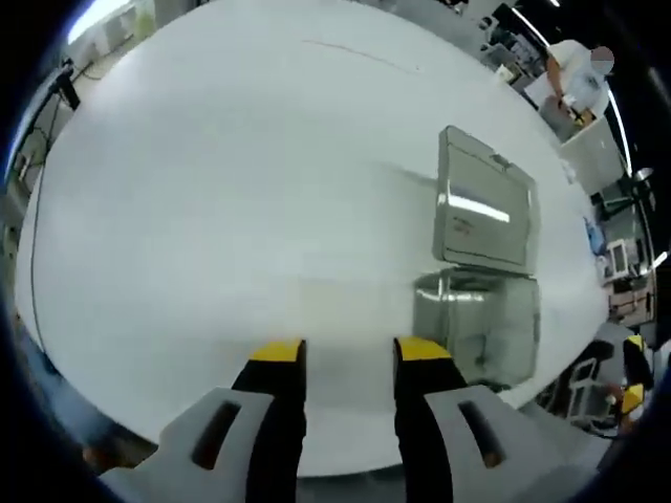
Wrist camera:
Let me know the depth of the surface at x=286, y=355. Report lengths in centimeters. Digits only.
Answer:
9.1
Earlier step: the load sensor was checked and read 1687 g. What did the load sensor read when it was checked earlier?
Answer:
The load sensor read 1687 g.
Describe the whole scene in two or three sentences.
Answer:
A wide-angle view looks down on a mostly empty white table, with a see-through container with its lid open on the right side. Two black and grey gripper fingers with yellow tips reach in from the bottom. Around the table is a cluttered room with equipment, bright strip lights and a person at the upper right.
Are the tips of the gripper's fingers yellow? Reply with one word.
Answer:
Yes
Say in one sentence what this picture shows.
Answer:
A gripper with two yellow-tipped fingers is held over a white table with an open clear container on it.
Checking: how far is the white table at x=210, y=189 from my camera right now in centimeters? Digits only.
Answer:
16.2
